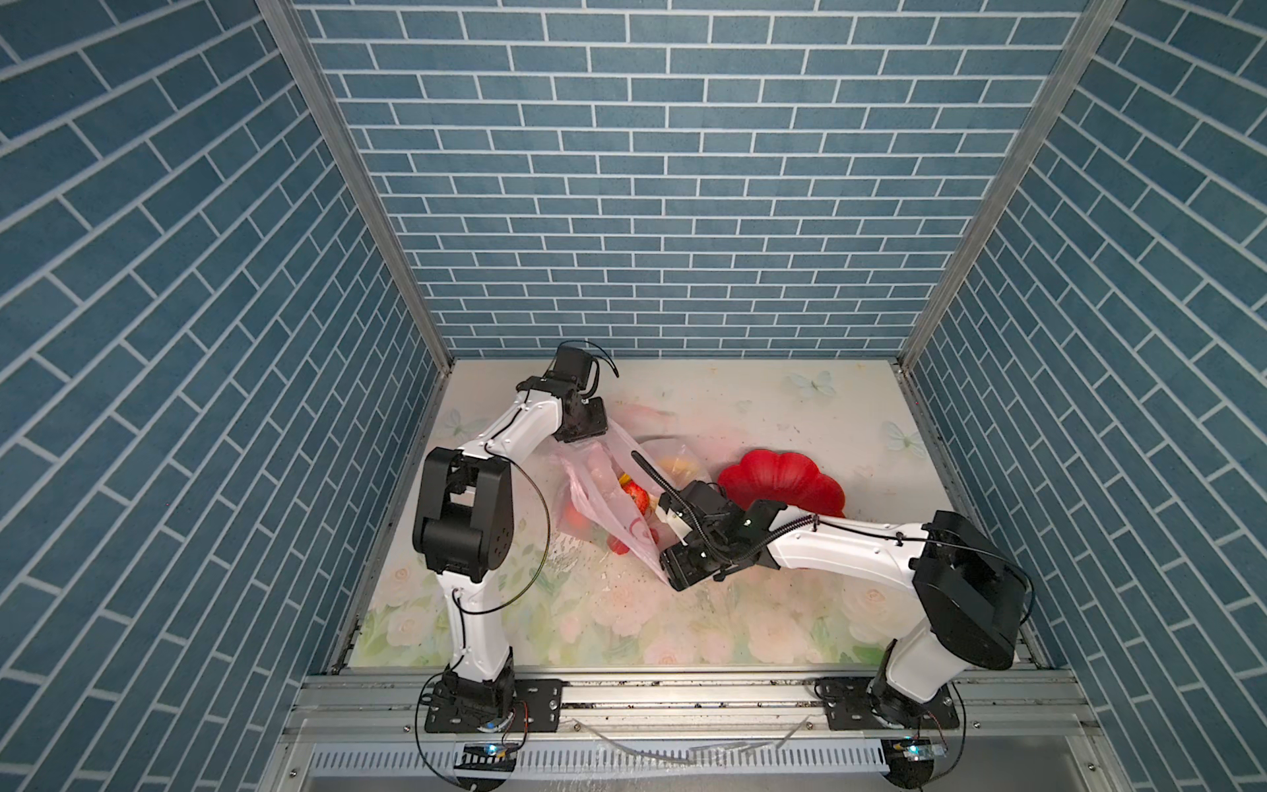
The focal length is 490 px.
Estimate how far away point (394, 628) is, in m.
0.826
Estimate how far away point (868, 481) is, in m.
1.023
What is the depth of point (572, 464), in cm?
80.6
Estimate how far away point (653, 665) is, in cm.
79.6
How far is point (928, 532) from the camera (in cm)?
49.1
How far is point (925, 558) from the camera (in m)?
0.476
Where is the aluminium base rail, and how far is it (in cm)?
(615, 732), 73.8 cm
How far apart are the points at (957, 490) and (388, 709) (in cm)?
115.4
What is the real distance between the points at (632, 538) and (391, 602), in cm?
45.1
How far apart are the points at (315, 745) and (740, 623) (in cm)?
67.3
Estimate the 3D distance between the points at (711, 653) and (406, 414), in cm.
81.3
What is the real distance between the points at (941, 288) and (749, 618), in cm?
83.1
